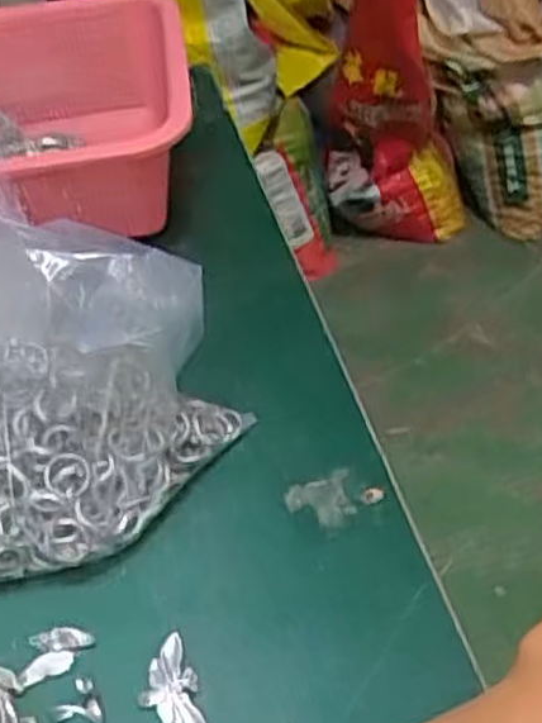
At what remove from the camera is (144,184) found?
1.861 feet

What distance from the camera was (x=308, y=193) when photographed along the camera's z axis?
181.5cm

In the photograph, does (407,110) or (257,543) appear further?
(407,110)

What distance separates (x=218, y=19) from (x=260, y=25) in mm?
155

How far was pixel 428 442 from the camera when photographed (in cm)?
144.9

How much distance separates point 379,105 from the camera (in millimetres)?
1671

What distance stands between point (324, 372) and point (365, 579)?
15.8 centimetres

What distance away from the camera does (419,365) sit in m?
1.61

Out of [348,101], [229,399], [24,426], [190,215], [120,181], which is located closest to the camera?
[24,426]

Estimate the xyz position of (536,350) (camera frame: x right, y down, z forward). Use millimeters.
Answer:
(472, -20, 1604)

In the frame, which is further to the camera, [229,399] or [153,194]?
[153,194]

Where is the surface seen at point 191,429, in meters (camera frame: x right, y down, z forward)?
(-0.038, 0.034, 0.452)

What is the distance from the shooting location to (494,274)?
1.82 meters

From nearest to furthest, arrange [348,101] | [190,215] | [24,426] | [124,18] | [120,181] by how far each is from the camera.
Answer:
[24,426] < [120,181] < [190,215] < [124,18] < [348,101]

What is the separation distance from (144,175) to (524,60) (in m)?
1.36

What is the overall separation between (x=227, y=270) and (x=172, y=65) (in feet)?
0.73

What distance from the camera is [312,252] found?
6.009ft

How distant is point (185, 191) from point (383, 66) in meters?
1.09

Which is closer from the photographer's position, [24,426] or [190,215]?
[24,426]

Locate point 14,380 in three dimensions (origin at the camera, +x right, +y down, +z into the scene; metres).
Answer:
(-0.115, 0.010, 0.427)

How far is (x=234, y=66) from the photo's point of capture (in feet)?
5.34

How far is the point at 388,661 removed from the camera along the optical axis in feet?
1.23

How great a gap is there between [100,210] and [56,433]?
202mm
